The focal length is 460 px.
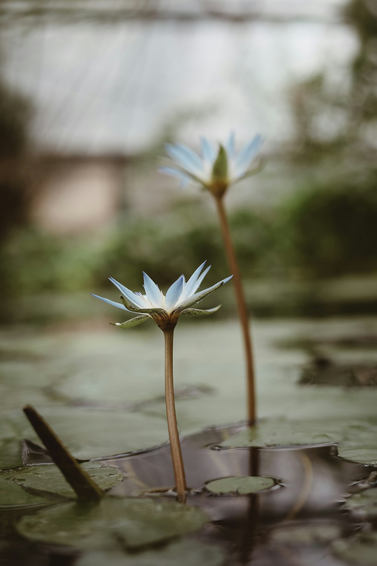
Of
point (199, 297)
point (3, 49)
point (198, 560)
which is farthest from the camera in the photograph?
point (3, 49)

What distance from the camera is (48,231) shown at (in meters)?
4.95

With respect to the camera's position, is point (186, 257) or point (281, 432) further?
point (186, 257)

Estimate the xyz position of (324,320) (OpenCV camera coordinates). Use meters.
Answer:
(0.41, 0.11, 1.38)

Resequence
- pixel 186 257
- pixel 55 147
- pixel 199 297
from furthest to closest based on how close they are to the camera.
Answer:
pixel 55 147 → pixel 186 257 → pixel 199 297

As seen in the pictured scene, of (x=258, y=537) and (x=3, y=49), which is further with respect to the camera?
(x=3, y=49)

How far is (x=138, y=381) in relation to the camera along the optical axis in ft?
2.63

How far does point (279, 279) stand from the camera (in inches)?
139

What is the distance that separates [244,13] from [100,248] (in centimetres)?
246

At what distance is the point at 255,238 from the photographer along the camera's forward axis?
12.4 feet

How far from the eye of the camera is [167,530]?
0.89ft

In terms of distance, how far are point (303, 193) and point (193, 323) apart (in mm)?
1931

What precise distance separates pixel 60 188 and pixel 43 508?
20.1 ft

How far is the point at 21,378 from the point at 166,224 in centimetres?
299

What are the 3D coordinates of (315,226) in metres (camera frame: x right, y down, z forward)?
(0.90, -0.40, 3.25)

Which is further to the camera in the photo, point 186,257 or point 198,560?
point 186,257

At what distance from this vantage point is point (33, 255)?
4.12 metres

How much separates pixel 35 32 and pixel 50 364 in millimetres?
3976

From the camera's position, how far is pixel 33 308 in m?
2.43

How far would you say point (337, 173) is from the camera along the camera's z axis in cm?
352

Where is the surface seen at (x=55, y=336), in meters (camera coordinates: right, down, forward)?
(-0.42, 0.17, 1.45)

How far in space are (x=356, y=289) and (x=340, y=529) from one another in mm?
2031

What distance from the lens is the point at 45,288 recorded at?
383 cm
